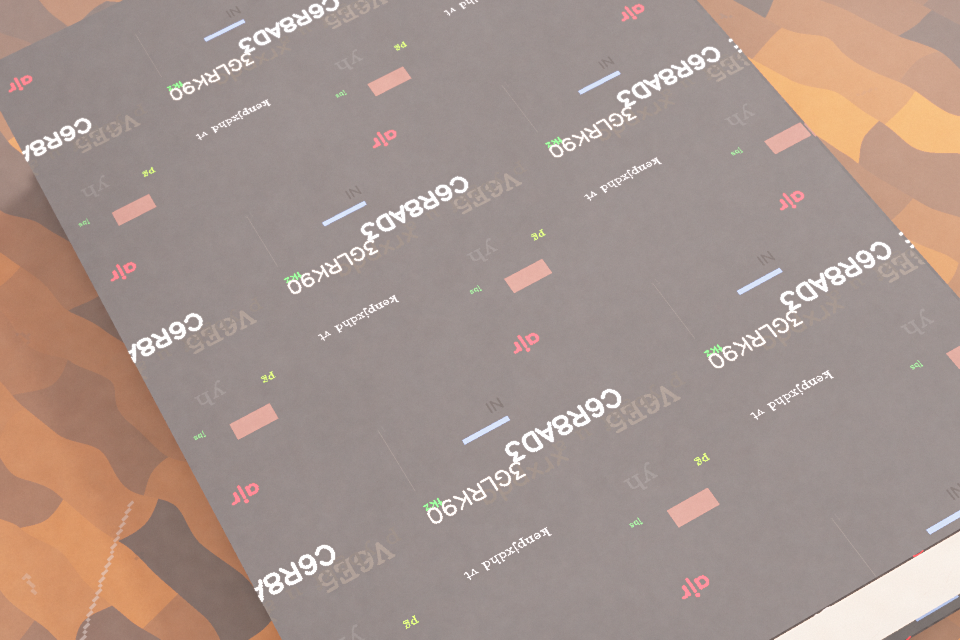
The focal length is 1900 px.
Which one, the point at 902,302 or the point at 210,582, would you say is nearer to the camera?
the point at 902,302

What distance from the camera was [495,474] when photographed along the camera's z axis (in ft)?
0.99

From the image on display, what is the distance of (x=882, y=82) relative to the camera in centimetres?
37.7

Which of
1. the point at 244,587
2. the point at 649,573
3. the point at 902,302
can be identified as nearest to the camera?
the point at 649,573

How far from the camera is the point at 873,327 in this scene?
30.8 cm

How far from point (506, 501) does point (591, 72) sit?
8.8 cm

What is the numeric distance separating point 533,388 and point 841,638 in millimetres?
63

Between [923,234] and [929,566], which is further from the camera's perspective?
[923,234]

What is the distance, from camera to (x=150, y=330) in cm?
32.7

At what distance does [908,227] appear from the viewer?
0.36 meters

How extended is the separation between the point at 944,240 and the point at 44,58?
0.17 meters

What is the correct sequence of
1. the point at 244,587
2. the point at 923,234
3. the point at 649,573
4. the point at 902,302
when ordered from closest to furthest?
the point at 649,573 → the point at 902,302 → the point at 244,587 → the point at 923,234

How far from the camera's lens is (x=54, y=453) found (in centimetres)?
35.5

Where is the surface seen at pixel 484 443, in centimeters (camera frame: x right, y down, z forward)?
(0.1, 2.0, 30.6)

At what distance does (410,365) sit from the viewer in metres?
0.32

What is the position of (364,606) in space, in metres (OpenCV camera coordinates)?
(-0.018, 0.044, 0.293)

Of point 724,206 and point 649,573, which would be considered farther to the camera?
point 724,206

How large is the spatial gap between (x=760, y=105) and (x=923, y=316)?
2.04 inches

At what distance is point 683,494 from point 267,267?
0.09 metres

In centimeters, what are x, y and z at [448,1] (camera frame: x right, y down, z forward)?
(-0.6, -6.0, 36.0)

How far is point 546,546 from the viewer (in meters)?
0.29

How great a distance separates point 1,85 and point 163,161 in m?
0.04

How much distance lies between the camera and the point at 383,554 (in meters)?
0.30
